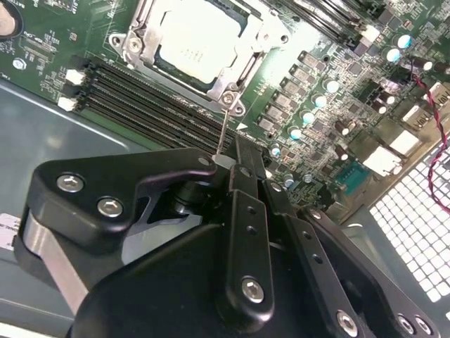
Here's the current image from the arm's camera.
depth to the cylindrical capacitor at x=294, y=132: 20.9 cm.
